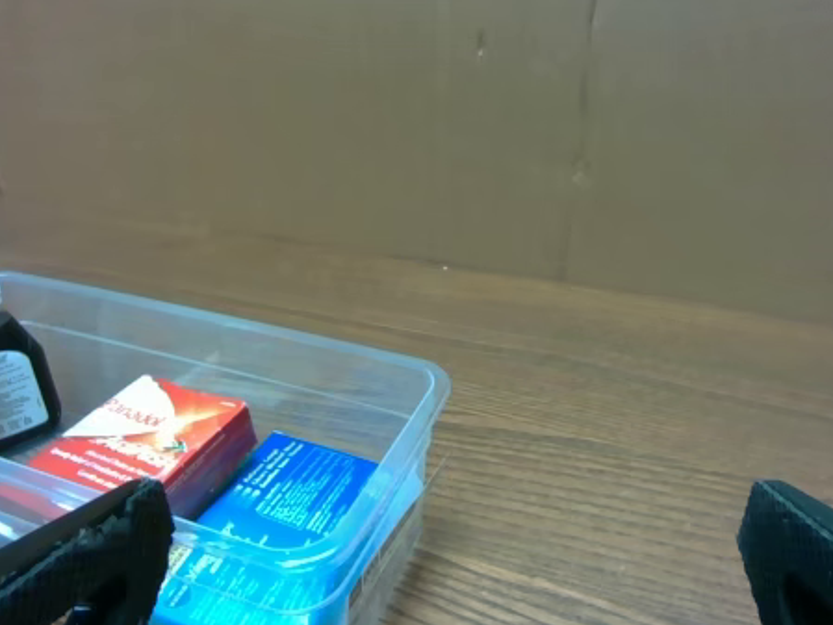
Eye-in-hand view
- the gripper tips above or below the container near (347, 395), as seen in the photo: below
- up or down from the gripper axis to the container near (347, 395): down
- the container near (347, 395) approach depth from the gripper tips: 19.9 cm
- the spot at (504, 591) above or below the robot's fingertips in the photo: below
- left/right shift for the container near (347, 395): 5.5 cm left
